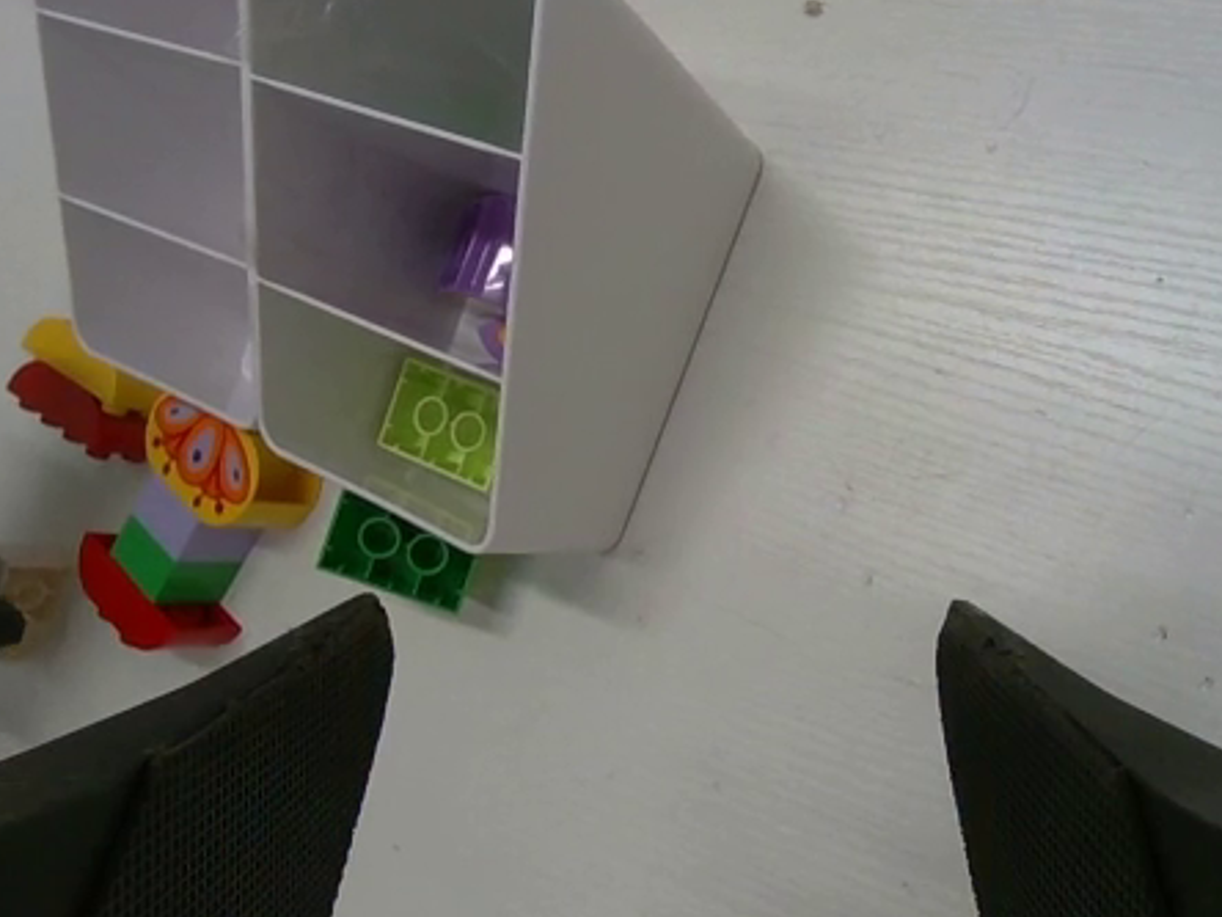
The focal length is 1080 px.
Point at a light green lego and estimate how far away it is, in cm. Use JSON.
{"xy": [438, 422], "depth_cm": 35.9}
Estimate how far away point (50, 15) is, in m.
0.317
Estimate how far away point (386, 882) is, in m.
0.385
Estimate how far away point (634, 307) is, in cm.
30.6
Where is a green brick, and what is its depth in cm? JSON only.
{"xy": [169, 585], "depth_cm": 39.9}
